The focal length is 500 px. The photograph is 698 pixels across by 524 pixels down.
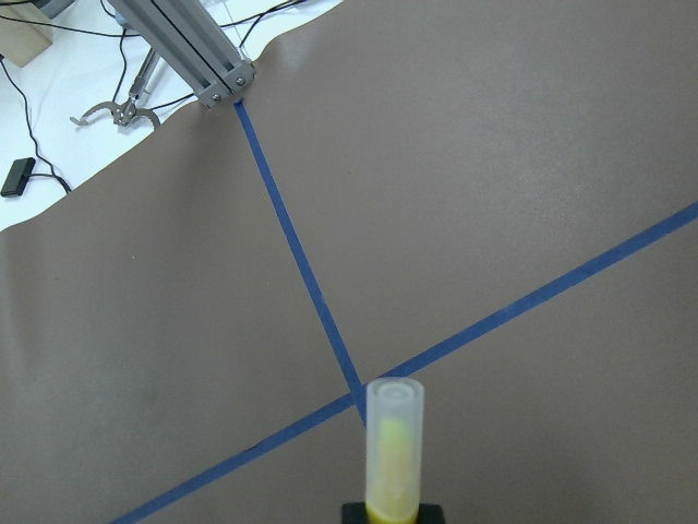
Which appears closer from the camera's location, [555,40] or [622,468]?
[622,468]

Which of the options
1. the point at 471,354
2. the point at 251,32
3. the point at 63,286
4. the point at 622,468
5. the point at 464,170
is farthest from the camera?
the point at 251,32

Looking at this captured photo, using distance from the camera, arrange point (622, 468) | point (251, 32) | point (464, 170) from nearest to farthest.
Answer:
point (622, 468) < point (464, 170) < point (251, 32)

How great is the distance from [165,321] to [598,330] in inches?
14.57

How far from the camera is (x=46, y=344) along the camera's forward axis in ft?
1.75

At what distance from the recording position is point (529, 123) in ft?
1.33

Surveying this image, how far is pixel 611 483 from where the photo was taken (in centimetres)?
29.3

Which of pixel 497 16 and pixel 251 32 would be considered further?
pixel 251 32

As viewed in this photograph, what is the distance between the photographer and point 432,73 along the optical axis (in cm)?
46.6

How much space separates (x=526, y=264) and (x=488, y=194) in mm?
67

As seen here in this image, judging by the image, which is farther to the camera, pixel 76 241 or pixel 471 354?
pixel 76 241

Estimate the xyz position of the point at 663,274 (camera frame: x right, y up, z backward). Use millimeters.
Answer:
(204, -9, -325)

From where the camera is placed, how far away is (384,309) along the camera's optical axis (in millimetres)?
394

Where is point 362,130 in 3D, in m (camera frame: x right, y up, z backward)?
(0.013, 0.122, -0.473)

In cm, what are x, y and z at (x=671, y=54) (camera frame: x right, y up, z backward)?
(24.5, 15.7, -38.0)

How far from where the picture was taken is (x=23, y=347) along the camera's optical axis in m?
0.55

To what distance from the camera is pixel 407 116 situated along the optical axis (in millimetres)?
459

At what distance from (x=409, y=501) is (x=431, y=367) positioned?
0.22m

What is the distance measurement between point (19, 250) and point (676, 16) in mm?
725

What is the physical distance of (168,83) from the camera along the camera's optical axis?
2.660 ft

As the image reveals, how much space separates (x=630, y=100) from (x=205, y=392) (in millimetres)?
412

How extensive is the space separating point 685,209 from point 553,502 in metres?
0.21

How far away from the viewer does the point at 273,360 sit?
0.41m
